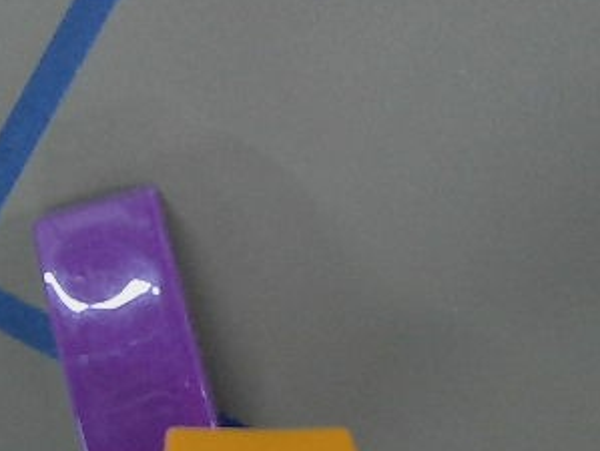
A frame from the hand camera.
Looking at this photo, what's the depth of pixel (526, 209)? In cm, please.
approximately 25.3 centimeters
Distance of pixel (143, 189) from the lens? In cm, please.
approximately 22.1 centimeters
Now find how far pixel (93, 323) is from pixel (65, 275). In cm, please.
approximately 1.3 centimeters
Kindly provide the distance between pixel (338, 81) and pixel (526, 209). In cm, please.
approximately 6.0 centimeters
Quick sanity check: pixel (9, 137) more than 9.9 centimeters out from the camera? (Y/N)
Y
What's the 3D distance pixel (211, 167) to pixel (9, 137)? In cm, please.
approximately 5.3 centimeters
